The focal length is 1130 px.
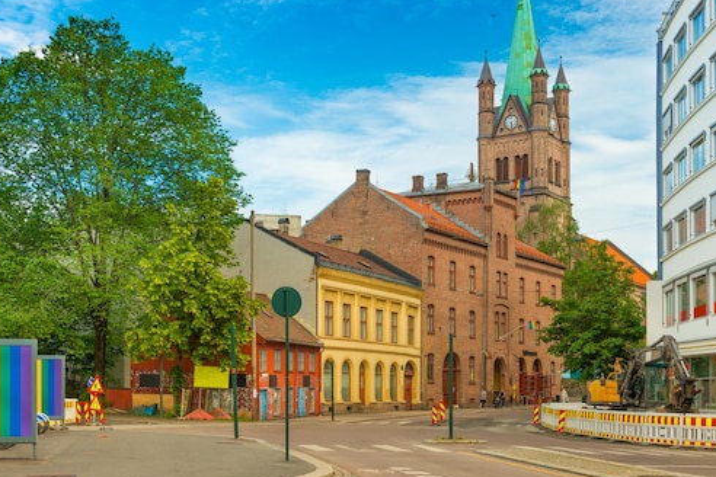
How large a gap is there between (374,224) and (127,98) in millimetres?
28855

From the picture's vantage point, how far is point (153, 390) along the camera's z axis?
54589 millimetres

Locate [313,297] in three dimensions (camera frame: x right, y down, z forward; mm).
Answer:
(-2430, 3229, 61959)

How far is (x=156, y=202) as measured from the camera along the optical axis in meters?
50.8

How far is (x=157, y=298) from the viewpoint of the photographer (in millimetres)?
48600

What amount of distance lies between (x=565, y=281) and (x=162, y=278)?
87.0 feet

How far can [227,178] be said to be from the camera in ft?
171

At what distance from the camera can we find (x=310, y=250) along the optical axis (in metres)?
62.6

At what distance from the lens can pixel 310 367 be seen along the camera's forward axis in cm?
5986

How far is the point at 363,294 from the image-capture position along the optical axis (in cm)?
6702

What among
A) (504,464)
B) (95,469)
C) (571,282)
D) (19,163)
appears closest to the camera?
(95,469)

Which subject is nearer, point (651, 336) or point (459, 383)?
point (651, 336)

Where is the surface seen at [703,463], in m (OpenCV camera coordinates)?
(7.69, 5.01, 25.01)

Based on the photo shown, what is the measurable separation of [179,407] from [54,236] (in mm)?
9539

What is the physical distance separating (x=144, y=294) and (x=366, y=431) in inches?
506

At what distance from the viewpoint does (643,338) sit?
62.0m

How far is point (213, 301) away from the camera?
48886 mm

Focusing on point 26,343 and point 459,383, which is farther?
point 459,383

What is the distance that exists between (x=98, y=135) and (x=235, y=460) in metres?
28.7

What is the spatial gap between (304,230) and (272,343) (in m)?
25.0

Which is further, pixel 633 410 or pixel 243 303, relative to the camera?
pixel 243 303

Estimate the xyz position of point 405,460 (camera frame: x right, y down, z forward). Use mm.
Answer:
(1020, 4778, 24347)

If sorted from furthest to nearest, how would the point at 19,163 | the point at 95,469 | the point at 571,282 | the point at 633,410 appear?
the point at 571,282, the point at 19,163, the point at 633,410, the point at 95,469
